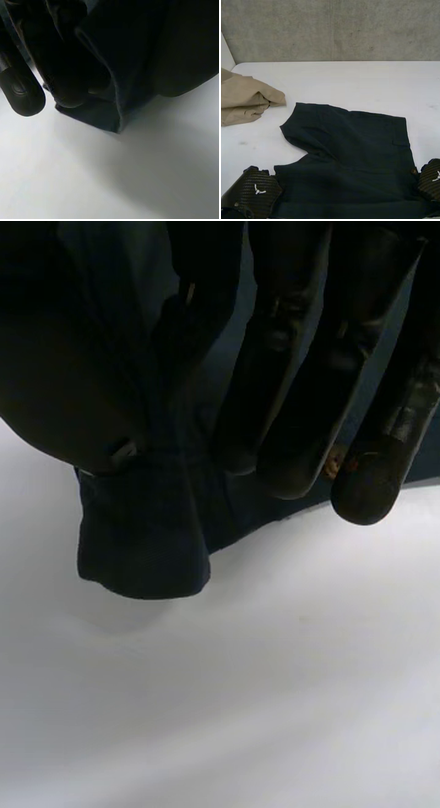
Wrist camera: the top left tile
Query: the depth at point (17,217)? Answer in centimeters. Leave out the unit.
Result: 26.5
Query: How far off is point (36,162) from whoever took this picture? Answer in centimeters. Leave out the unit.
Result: 28.2
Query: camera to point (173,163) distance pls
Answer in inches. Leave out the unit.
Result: 8.4
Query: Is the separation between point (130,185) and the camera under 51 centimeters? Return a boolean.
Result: True
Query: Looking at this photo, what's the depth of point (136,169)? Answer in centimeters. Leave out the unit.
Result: 22.5
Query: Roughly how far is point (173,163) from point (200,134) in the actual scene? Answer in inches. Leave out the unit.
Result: 1.2
